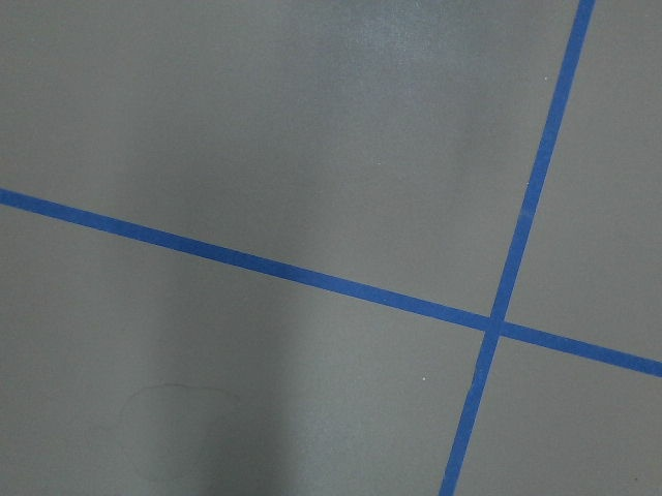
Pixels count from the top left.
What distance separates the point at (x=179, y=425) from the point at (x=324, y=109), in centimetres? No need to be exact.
23 cm
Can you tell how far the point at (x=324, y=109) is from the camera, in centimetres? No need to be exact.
31 cm
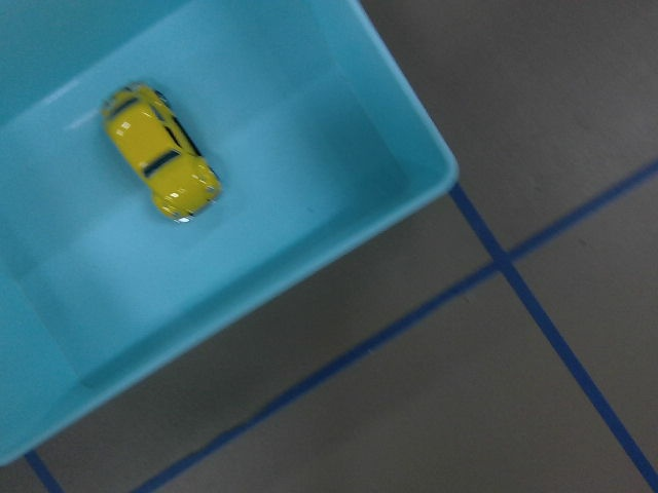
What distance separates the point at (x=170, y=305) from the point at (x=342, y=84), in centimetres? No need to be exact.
21 cm
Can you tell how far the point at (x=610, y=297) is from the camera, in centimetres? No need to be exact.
35 cm
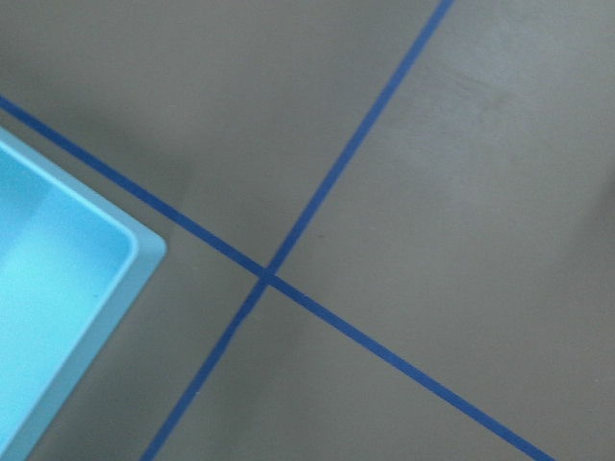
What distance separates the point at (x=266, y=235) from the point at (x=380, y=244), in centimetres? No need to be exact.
10 cm
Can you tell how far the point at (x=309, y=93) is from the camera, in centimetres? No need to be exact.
41 cm
